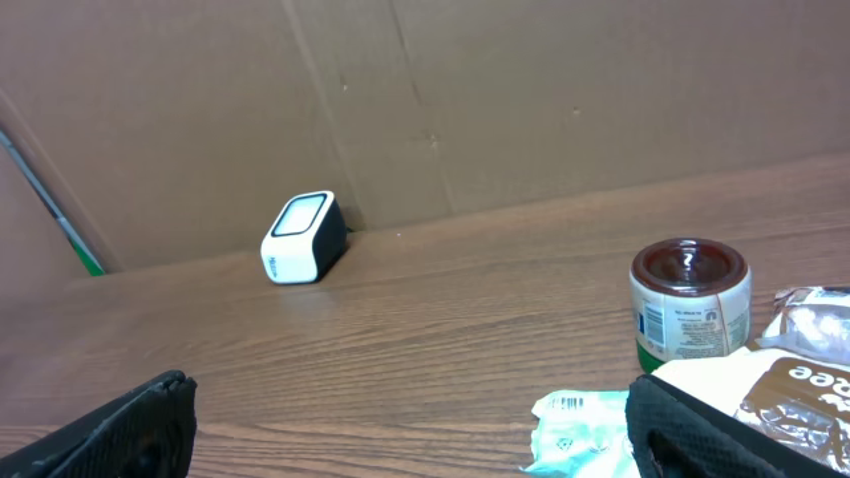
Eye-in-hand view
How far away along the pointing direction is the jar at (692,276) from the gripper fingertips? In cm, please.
Approx. 15.7 centimetres.
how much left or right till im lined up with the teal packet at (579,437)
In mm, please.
I'd say 89 millimetres to the right.
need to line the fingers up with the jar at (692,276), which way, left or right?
Right, no doubt.
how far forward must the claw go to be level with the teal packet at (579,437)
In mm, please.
102 millimetres forward.
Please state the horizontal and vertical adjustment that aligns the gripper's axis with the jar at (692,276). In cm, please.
It's 16.4 centimetres to the right and 5.9 centimetres down in the gripper's frame.
